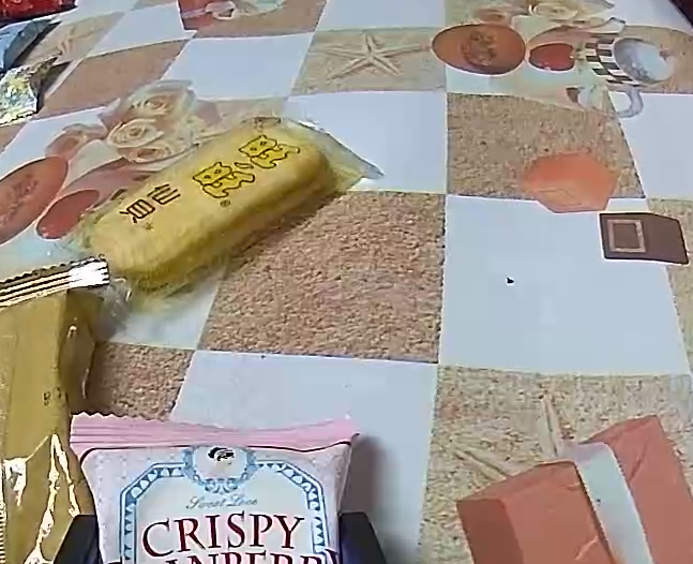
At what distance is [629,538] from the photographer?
11.8 cm

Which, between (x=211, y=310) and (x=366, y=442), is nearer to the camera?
(x=366, y=442)

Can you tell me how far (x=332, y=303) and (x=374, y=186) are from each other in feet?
0.168

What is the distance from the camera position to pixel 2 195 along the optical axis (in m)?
0.232

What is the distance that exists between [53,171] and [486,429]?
0.190 metres

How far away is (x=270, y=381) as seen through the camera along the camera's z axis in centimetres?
15.5

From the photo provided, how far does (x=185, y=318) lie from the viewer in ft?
0.567

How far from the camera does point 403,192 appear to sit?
203 millimetres

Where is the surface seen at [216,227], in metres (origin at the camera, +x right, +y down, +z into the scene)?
(-0.036, -0.015, 0.181)

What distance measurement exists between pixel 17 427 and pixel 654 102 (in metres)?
0.237

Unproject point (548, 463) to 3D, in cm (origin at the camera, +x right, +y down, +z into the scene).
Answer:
(4.4, 3.7, 13.3)

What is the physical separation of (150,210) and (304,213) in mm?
46

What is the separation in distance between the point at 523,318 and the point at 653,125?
10.9 centimetres

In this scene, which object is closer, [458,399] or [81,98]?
[458,399]

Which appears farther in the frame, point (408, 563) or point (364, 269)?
point (364, 269)

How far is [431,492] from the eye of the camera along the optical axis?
0.429 ft

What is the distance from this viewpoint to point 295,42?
294mm

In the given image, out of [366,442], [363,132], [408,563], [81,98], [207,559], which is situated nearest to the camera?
[207,559]

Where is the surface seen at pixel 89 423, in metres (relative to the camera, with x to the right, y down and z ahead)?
(-0.049, 0.027, 0.118)

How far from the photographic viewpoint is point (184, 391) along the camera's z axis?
0.509ft

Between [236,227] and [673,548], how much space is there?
13.8cm

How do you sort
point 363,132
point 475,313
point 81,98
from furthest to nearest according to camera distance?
point 81,98, point 363,132, point 475,313

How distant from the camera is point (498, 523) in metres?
0.124
